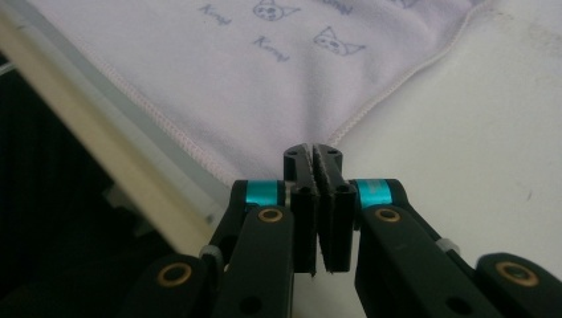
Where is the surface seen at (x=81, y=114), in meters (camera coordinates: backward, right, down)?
(-0.157, -0.110, -0.024)

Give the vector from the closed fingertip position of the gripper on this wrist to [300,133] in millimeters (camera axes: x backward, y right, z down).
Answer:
(-16, 0, -18)

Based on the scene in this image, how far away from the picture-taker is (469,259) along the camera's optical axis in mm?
112

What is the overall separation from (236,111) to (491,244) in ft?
0.403

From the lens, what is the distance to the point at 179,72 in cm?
16.1

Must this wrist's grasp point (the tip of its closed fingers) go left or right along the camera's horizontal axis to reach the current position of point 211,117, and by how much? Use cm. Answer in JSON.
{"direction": "left", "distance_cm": 4.2}

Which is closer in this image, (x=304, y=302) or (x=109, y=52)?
(x=304, y=302)

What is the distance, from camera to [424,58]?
0.550 feet

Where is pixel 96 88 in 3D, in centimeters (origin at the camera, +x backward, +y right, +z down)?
(-16.4, -10.6, -4.0)

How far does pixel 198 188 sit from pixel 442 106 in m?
0.128

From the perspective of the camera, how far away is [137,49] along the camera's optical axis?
173 millimetres

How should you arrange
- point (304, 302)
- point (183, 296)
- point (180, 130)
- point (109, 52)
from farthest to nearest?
point (109, 52)
point (180, 130)
point (304, 302)
point (183, 296)

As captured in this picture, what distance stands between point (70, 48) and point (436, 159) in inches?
8.69

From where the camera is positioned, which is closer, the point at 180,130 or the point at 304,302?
the point at 304,302

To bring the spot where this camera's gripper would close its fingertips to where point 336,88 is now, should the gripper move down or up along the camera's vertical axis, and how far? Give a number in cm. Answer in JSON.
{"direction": "up", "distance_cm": 4.4}

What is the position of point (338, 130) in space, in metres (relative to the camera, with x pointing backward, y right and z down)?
(-0.139, 0.028, -0.014)

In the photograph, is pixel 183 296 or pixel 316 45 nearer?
pixel 183 296

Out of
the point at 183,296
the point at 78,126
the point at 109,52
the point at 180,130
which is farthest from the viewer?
the point at 109,52

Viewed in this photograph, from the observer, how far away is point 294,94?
14.9cm

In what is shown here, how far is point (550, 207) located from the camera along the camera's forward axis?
121mm

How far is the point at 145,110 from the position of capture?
148 mm

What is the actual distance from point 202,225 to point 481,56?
18.0cm

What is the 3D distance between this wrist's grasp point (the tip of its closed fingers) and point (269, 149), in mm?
20

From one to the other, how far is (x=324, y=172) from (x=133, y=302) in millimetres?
57

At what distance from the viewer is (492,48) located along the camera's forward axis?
6.71 inches

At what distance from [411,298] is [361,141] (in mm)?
99

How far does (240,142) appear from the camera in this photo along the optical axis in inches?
4.95
